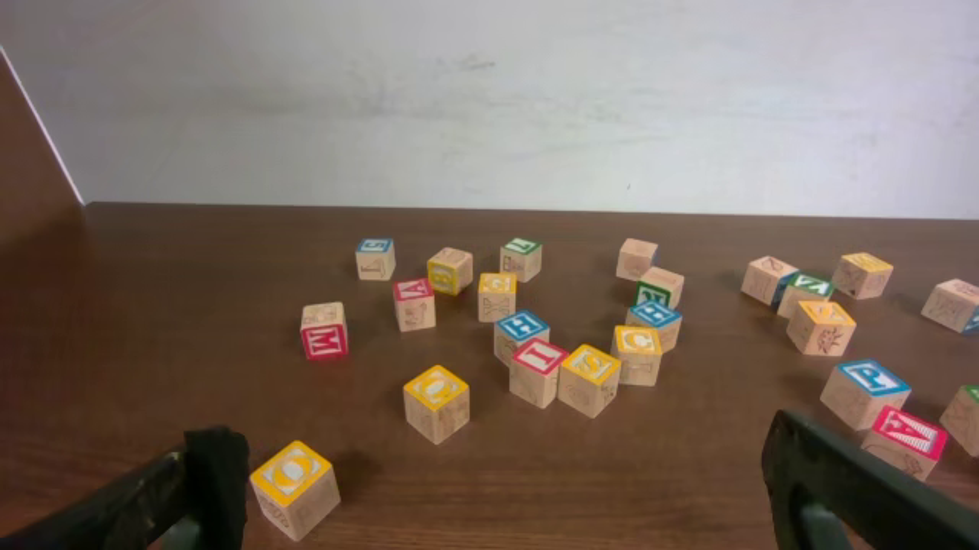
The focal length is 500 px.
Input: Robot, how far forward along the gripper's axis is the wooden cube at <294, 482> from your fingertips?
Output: 10.8 cm
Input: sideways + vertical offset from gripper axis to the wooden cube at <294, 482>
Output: 9.8 cm to the left and 13.2 cm down
